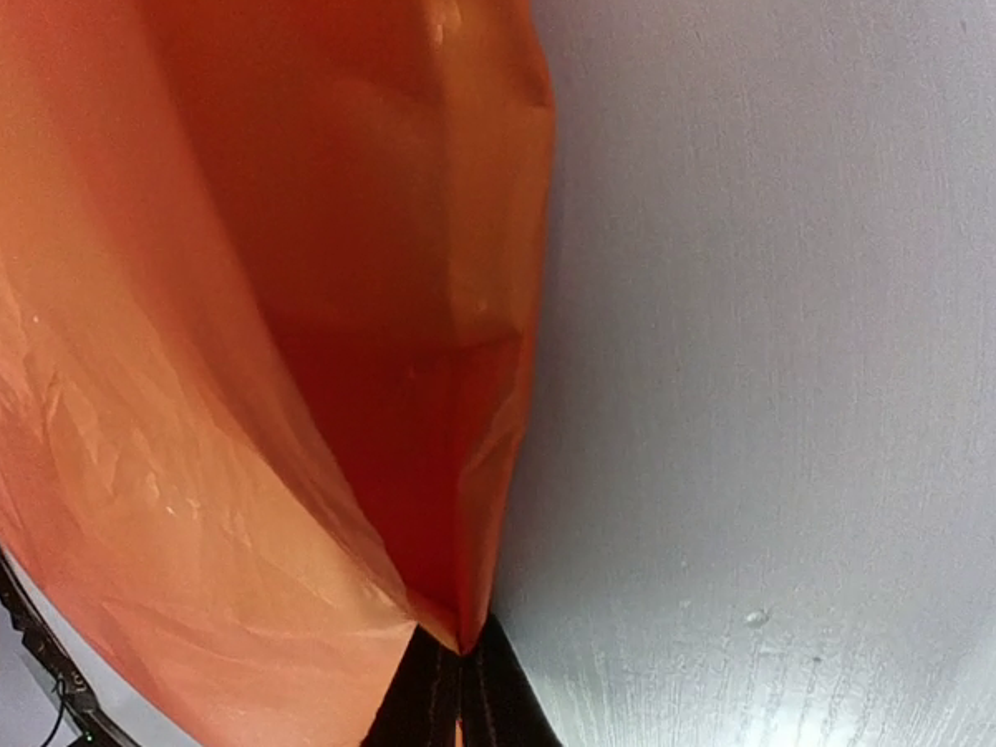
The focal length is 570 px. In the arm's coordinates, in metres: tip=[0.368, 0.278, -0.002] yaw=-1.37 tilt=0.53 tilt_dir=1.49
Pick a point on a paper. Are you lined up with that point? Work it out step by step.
Paper: pixel (270, 284)
Spot straight below the gripper: (472, 631)
Error right in the image ~ -0.037 m
Error up in the image ~ 0.061 m
Image right, in the arm's axes = (cos(yaw), sin(yaw)) = (cos(-1.37), sin(-1.37)) = (0.199, -0.980)
Image up, in the arm's axes = (-sin(yaw), cos(yaw)) = (0.980, 0.199)
Move = error right * image right + error up * image up = -0.037 * (0.199, -0.980) + 0.061 * (0.980, 0.199) = (0.052, 0.048) m
Goal = tip + move = (0.368, 0.278) + (0.052, 0.048) = (0.420, 0.326) m
Distance to move = sqrt(0.052**2 + 0.048**2) = 0.071 m
Lined up (within 0.02 m)? 0.071 >= 0.02, so no
